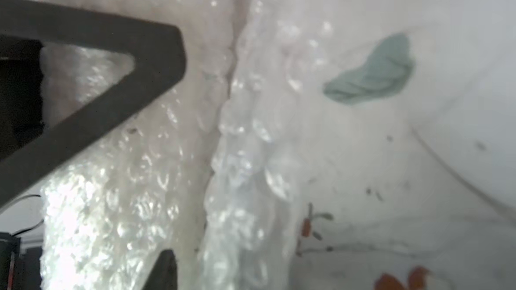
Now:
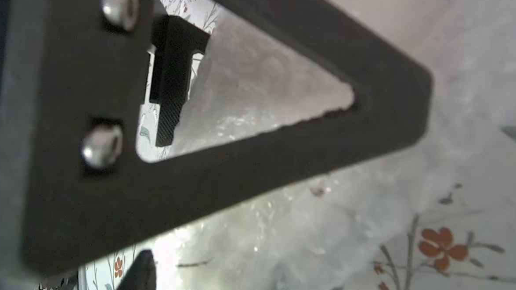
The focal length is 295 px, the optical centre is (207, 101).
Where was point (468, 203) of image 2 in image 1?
[307, 174]
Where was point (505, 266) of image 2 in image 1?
[336, 234]
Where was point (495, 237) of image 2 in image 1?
[326, 204]
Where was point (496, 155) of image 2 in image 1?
[318, 116]
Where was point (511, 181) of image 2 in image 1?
[330, 140]
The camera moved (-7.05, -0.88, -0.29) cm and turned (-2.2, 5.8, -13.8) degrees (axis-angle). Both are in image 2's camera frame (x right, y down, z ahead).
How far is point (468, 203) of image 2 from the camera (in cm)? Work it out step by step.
Same point in image 1: (307, 174)
Lens distortion: small, but non-square pixels can throw off triangulation
Depth: about 9.7 cm
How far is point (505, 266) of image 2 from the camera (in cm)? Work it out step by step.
Same point in image 1: (336, 234)
Lens distortion: small, but non-square pixels can throw off triangulation
Depth: about 8.8 cm
